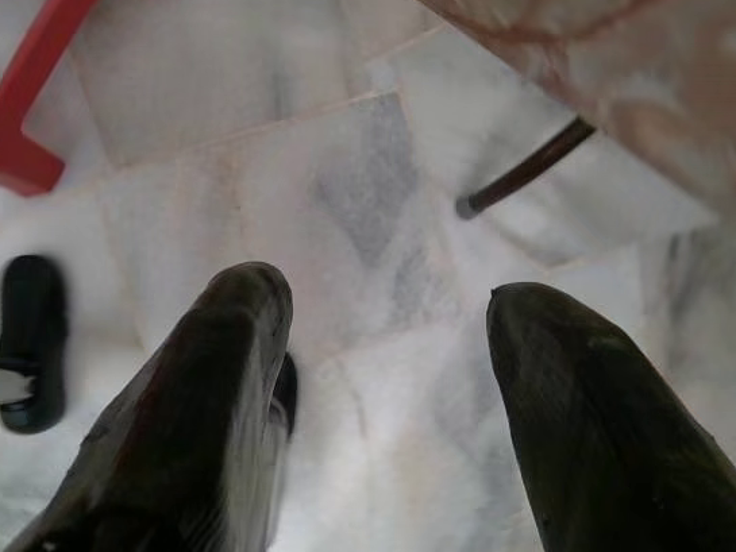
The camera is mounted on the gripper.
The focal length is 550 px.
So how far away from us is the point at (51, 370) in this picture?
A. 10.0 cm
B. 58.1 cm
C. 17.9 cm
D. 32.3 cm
B. 58.1 cm
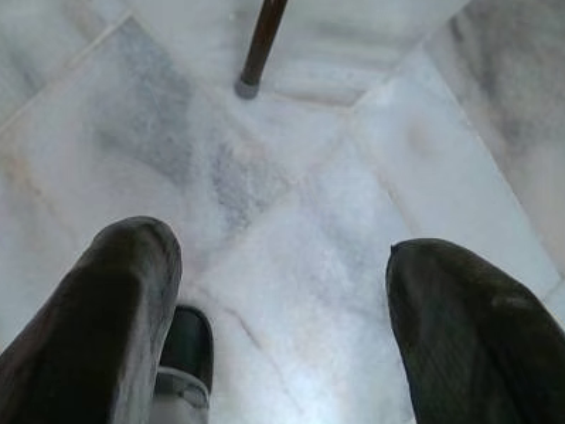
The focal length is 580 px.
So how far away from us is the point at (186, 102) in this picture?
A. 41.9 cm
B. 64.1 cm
B. 64.1 cm
